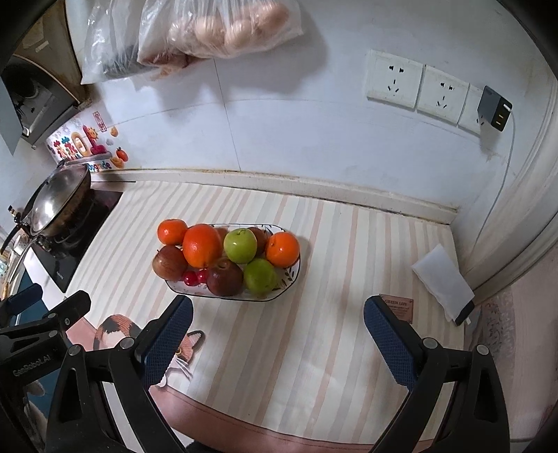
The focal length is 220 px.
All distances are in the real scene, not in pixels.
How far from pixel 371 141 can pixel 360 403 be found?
45.9 cm

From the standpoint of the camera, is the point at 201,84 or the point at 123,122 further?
the point at 123,122

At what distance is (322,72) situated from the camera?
10.55 inches

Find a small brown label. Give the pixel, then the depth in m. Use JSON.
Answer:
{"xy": [398, 307], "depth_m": 0.335}

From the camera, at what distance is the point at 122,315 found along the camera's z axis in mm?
358

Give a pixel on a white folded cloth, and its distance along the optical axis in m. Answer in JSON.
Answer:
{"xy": [443, 278], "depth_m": 0.333}

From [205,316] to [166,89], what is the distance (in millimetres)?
477

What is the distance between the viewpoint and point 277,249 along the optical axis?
36.0cm

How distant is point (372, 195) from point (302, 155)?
0.180m

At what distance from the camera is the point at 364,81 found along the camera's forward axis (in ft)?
0.850

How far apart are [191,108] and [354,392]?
0.620m

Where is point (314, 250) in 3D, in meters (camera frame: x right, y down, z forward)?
(0.071, 0.026, 0.421)

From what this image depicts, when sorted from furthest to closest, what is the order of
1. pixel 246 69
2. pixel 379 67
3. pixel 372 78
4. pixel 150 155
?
1. pixel 150 155
2. pixel 246 69
3. pixel 372 78
4. pixel 379 67

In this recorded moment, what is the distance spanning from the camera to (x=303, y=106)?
33.3cm

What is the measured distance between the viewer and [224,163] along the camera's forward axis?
0.500 meters

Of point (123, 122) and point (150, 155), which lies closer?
point (123, 122)

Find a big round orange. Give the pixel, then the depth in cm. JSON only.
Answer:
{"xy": [201, 244], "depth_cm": 35.9}

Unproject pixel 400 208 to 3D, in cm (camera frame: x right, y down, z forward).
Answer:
(28.7, -6.6, 44.5)

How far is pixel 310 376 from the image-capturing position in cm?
28.6

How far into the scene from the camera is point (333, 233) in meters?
0.438
